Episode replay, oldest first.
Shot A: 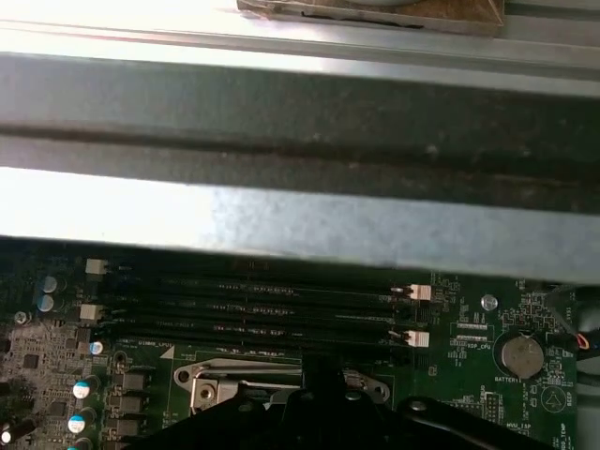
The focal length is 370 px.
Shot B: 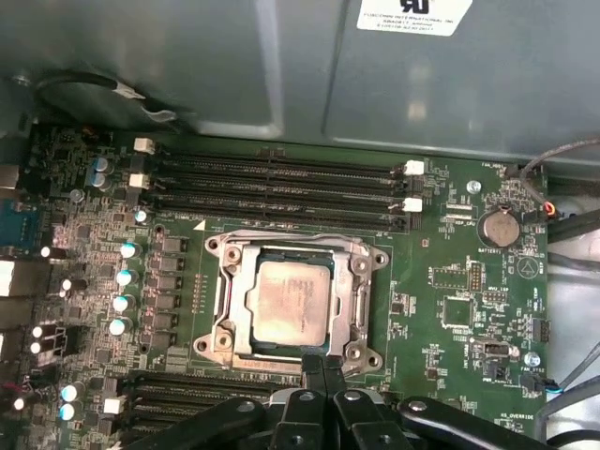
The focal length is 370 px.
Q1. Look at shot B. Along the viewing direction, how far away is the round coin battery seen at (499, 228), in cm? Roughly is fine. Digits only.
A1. 21

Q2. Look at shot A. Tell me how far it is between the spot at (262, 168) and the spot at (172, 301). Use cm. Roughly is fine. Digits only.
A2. 16

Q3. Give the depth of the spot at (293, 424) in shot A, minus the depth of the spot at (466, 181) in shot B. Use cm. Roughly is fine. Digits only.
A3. -12

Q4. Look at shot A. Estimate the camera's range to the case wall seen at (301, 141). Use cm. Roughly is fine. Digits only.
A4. 4

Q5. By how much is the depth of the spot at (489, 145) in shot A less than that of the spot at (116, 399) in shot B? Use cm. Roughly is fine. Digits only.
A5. 14

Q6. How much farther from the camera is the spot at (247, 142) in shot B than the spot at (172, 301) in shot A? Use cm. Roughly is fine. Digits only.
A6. 4

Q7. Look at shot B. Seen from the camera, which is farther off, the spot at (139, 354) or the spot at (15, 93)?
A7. spot at (139, 354)

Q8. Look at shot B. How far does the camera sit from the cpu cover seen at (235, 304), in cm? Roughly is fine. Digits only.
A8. 20

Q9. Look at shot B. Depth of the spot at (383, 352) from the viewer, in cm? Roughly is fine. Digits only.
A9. 20

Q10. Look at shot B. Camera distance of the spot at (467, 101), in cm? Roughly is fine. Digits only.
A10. 16

